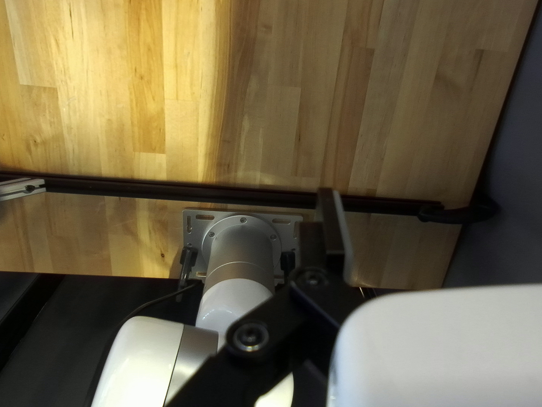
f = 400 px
What is the distance between the camera and the spot at [494, 181], in m? Just the number.
0.590
camera to the spot at [288, 57] distance pls
Report lengths in m. Just the number.
0.531
Can you measure the spot at [505, 244] to the spot at [275, 263], in m? Just the number.
0.341
